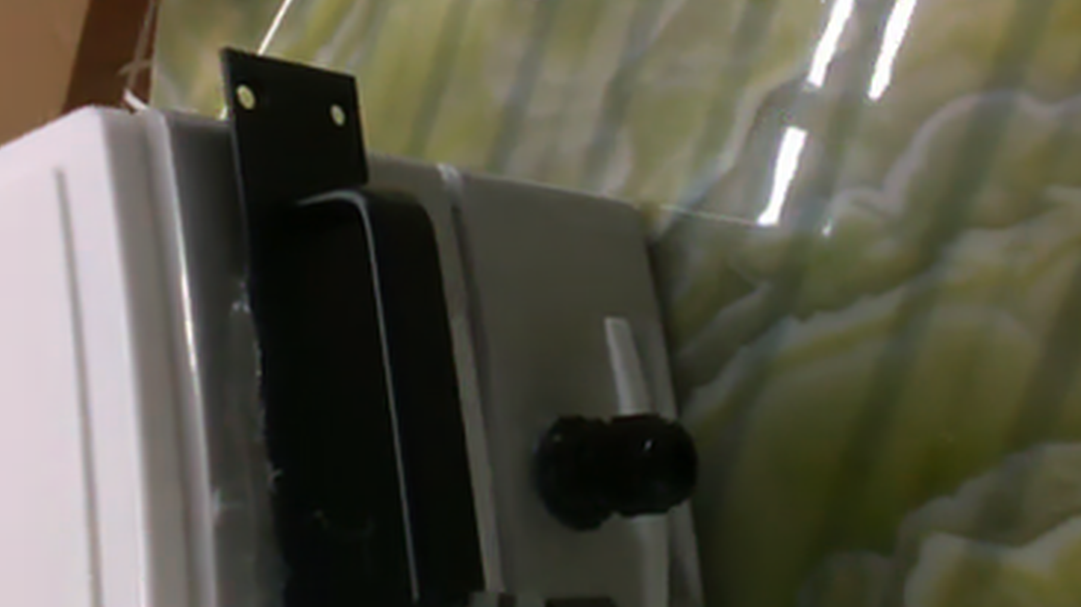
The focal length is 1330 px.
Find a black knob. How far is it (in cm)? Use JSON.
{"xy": [620, 467], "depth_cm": 32.8}
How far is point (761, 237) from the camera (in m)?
0.399
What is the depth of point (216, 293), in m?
0.274
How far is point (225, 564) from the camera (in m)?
0.259
